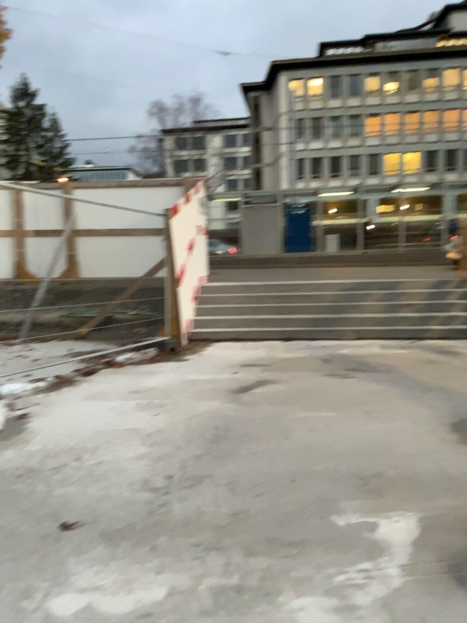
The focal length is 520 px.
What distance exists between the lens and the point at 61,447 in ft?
12.3

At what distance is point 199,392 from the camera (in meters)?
4.97

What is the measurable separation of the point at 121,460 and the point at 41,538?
0.92 metres

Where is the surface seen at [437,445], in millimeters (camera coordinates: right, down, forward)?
(1421, 973, 3578)

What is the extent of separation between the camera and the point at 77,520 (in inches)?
109

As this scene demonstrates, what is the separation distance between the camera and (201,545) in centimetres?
252

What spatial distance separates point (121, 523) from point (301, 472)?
115 cm

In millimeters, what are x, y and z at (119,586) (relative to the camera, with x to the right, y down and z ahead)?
(-490, 1219, 2236)

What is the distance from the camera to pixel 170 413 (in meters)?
4.38

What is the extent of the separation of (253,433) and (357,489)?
1064mm

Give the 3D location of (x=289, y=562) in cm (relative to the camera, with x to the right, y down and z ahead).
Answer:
(26, 118, 237)

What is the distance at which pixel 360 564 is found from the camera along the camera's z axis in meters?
2.34

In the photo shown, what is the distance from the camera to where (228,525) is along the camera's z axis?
2688 millimetres

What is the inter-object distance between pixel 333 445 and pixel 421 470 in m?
0.62

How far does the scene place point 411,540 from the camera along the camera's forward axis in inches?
98.5

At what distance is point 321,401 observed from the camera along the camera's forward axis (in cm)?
455
